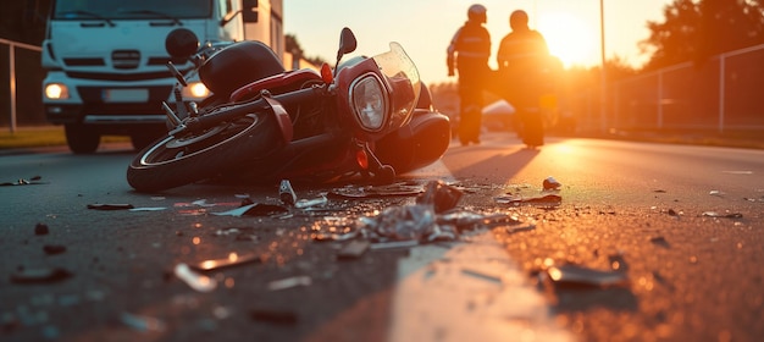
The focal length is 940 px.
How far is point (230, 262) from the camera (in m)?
3.26
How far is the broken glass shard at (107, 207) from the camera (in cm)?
550.8
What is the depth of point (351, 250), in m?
3.49
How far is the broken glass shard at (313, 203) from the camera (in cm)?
546.1
